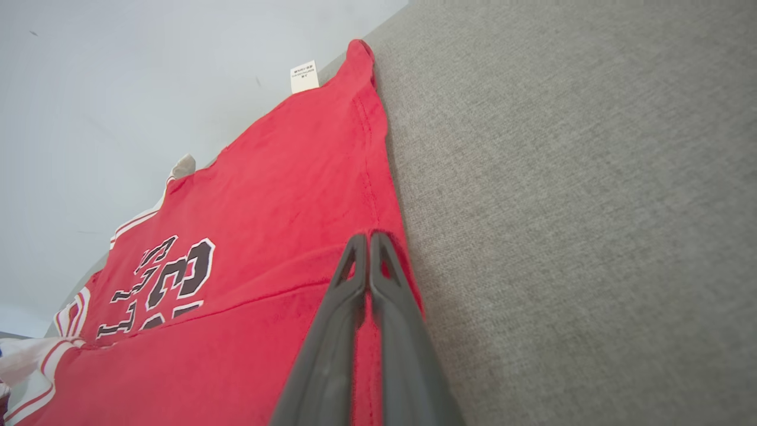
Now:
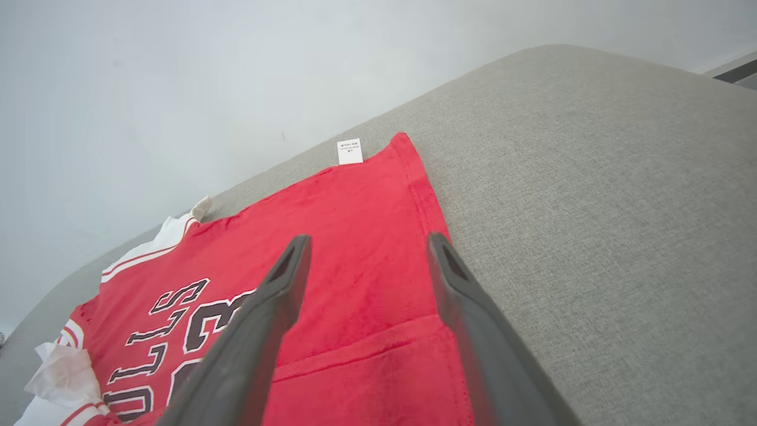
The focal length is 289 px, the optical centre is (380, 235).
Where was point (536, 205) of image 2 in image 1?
[702, 171]
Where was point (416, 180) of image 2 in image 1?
moved
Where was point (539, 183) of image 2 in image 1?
[696, 117]
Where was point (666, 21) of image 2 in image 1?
out of view
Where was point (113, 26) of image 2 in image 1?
out of view
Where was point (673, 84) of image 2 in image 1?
out of view
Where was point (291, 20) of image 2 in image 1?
out of view
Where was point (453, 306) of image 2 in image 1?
on the gripper
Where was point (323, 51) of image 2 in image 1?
out of view
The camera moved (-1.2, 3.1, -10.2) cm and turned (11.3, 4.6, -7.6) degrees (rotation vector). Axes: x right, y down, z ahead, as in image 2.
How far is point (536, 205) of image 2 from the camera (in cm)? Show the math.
Same point in image 1: (702, 171)
Lens distortion: too large to triangulate
Estimated depth ≈ 19.7 cm
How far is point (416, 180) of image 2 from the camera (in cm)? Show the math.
Same point in image 1: it moved, so can't triangulate
Estimated depth ≈ 24.7 cm
